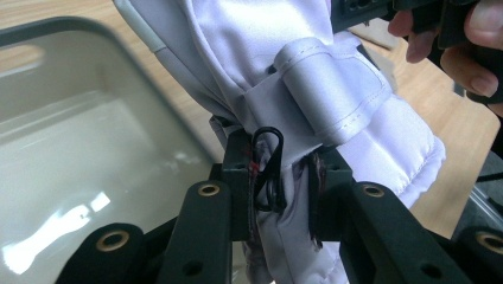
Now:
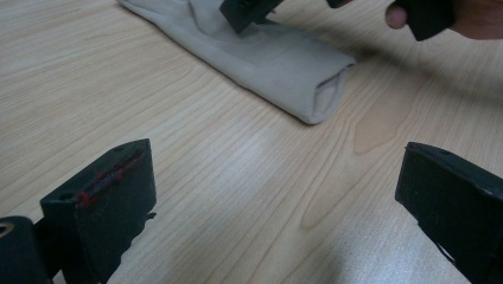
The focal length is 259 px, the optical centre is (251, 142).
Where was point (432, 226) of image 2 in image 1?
on the gripper
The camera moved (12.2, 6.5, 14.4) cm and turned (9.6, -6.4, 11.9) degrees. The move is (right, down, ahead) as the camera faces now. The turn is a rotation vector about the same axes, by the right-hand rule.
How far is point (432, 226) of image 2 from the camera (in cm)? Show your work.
Match in image 1: it moves with the camera, so can't triangulate
Estimated depth ≈ 7.5 cm
